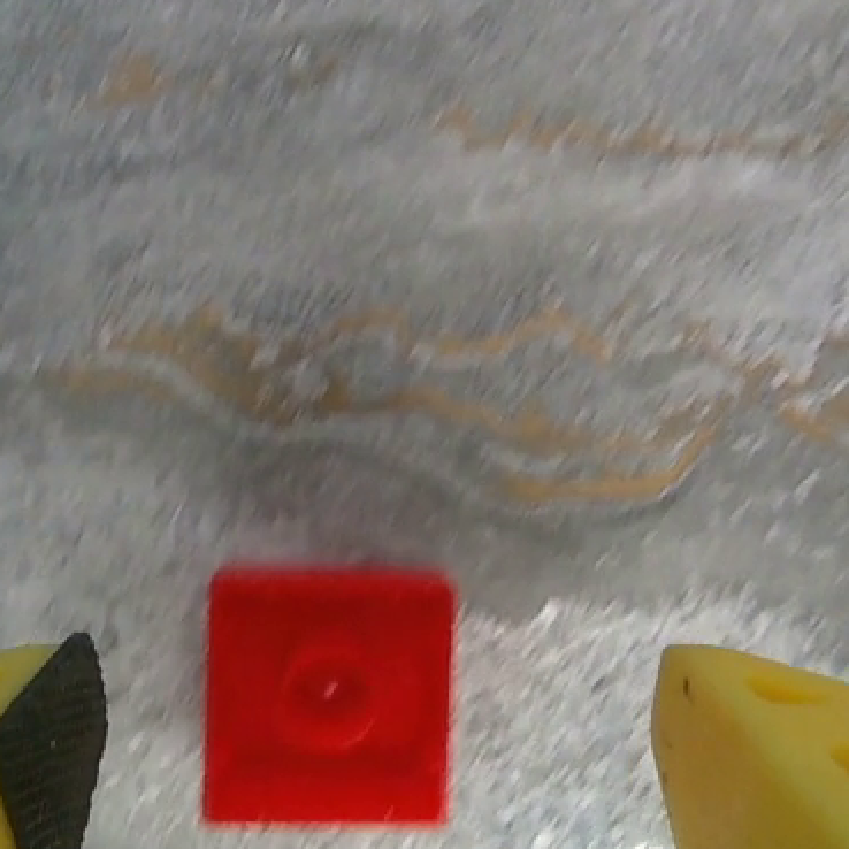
| the red lego at (330, 659) lateral offset | left by 0.2 inches |
| axial distance tip to the red lego at (330, 659) | 0.7 inches |
